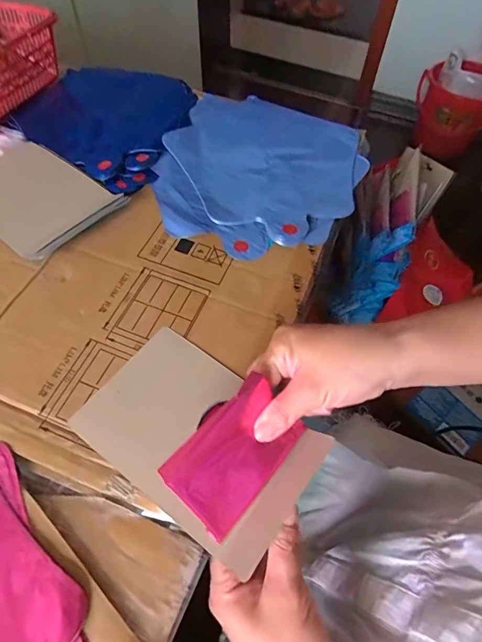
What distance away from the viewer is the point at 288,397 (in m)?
0.275

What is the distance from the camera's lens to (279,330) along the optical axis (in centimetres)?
29.1

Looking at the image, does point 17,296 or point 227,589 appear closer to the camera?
point 227,589

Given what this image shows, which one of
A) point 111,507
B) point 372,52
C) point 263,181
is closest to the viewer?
point 111,507

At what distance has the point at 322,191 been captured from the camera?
45.6cm

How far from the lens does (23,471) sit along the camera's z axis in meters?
0.289

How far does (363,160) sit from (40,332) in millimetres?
418

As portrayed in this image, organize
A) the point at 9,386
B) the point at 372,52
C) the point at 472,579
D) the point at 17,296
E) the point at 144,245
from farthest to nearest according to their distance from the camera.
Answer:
the point at 372,52, the point at 144,245, the point at 17,296, the point at 9,386, the point at 472,579

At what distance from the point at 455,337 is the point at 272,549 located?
191mm

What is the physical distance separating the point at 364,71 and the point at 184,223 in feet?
7.214

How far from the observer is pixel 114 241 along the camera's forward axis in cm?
40.6

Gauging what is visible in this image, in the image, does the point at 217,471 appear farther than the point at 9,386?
No

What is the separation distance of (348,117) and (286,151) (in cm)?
180.2

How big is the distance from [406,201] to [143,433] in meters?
0.491

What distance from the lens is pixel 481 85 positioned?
1609 millimetres

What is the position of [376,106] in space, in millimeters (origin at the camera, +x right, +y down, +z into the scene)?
(701, -1113, 2044)

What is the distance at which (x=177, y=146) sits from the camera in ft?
1.594

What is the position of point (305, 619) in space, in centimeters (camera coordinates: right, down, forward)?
(4.1, 18.7, 24.7)

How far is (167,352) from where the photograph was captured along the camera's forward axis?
34.2 cm

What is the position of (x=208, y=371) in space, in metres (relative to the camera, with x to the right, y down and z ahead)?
(-0.028, 0.043, 0.338)

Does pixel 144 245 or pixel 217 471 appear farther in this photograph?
pixel 144 245

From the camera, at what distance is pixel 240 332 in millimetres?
360

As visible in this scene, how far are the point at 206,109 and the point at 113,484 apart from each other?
48.3 cm
